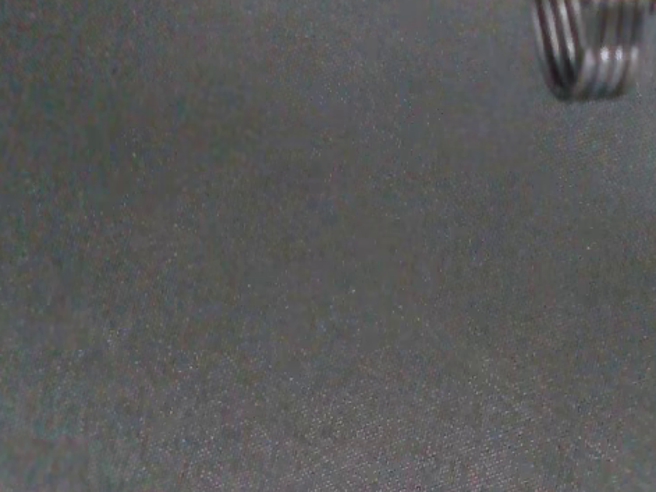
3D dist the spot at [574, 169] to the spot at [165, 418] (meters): 0.109
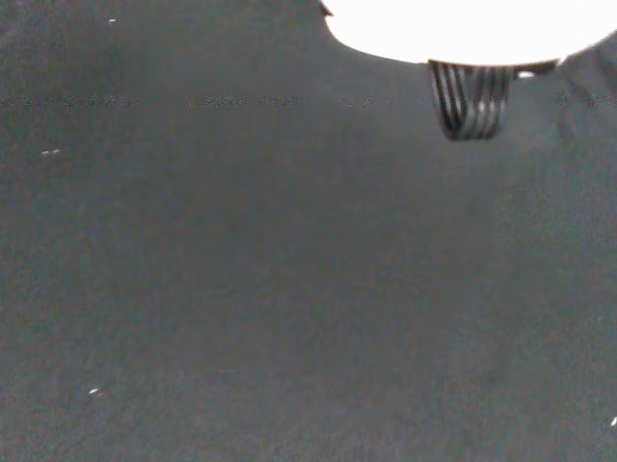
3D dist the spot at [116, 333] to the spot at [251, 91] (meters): 0.112
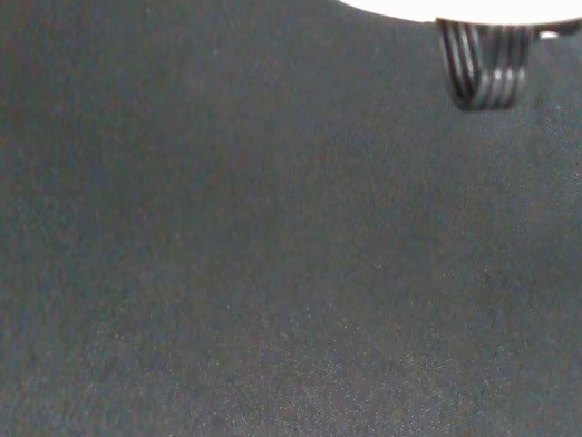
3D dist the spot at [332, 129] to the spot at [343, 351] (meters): 0.067
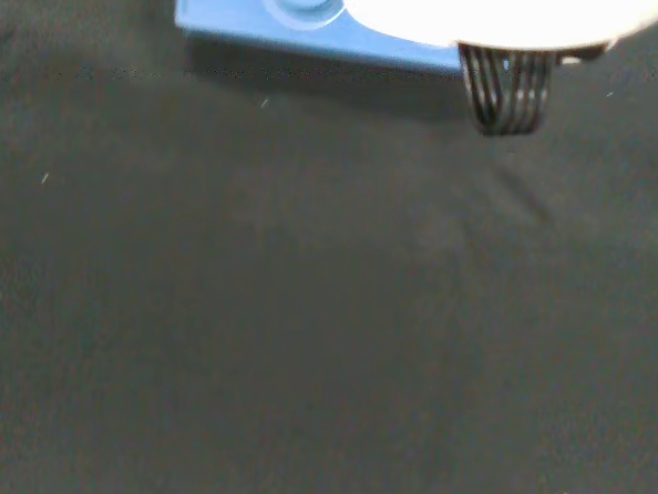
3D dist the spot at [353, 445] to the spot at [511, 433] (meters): 0.068
